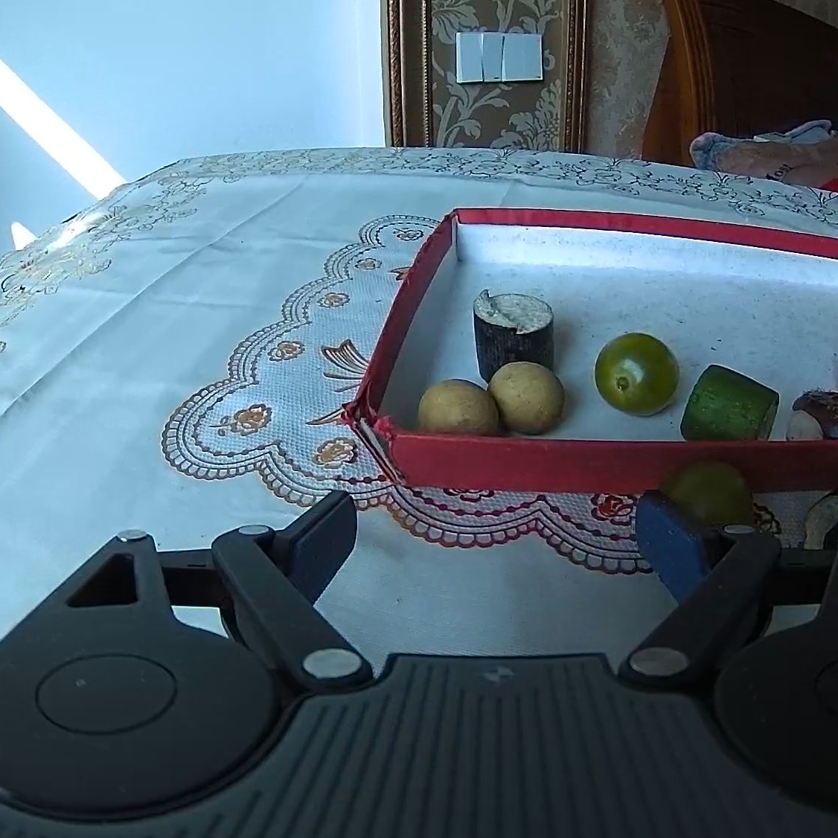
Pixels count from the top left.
1. Does the green fruit located at <637, 372> come before or after the image centre in a right-to-left scan?
before
2. After a vertical flip of this frame, where would the red-rimmed white tray located at <773, 305> appear: right or left?
right
